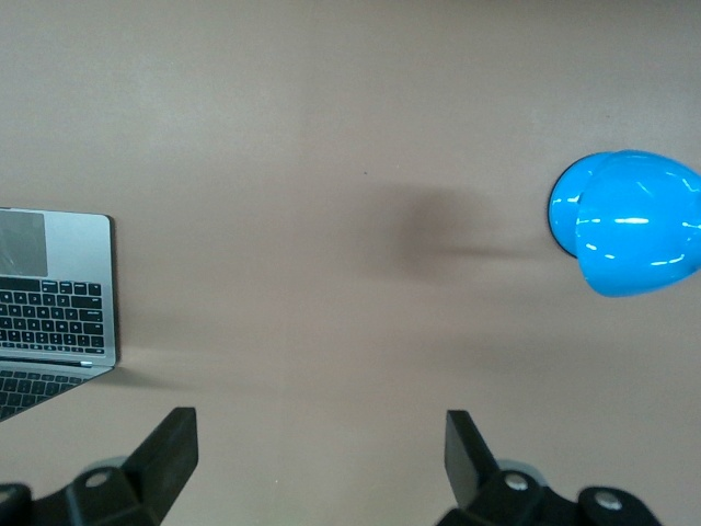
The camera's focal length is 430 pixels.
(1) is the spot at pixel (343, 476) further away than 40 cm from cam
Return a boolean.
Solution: true
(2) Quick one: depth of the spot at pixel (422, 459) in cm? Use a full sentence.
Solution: The photo places the spot at pixel (422, 459) at a depth of 62.0 cm.
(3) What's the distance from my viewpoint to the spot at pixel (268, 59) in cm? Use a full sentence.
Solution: The spot at pixel (268, 59) sits 51.6 cm from the camera.
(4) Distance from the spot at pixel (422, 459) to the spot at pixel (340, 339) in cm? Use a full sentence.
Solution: The 3D distance between the spot at pixel (340, 339) and the spot at pixel (422, 459) comes to 22.2 cm.
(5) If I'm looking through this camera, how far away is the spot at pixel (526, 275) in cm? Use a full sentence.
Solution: From where the picture was taken, the spot at pixel (526, 275) is about 56.7 cm away.
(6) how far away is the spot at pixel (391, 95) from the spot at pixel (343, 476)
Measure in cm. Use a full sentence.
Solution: In the real scene, the spot at pixel (343, 476) and the spot at pixel (391, 95) are separated by 53.6 cm, point to point.
